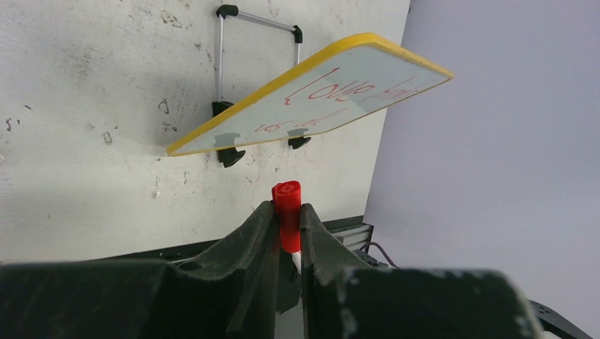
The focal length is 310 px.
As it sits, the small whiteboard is eight inches tall.
